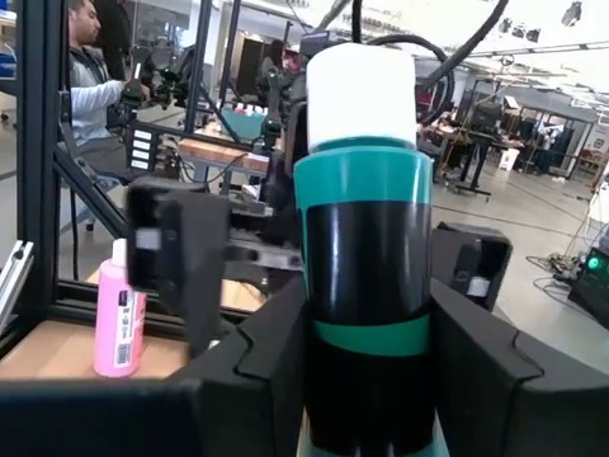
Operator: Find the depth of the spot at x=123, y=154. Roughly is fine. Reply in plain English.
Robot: Depth: 2060 millimetres.
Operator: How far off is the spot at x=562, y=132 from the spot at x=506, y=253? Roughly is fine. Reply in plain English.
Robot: approx 6055 millimetres
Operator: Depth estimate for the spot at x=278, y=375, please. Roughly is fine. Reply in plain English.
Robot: Looks like 65 millimetres.
